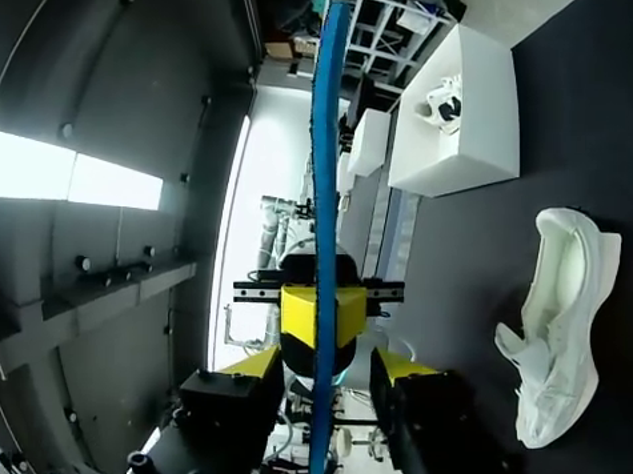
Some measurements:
Question: How far from the spot at pixel (363, 429) is the spot at pixel (267, 31), in m?
Answer: About 5.96 metres.

Question: Work out which of the spot at pixel (189, 290) and the spot at pixel (363, 429) is closer to the camera.
Answer: Going with the spot at pixel (363, 429).

Question: Compare the depth of the spot at pixel (152, 261) and the spot at pixel (221, 121); which is closer to the camera?
Answer: It looks like the spot at pixel (152, 261) is nearer.

Question: what depth is the spot at pixel (296, 157) at
(Unit: m)
Answer: That's 4.63 metres.

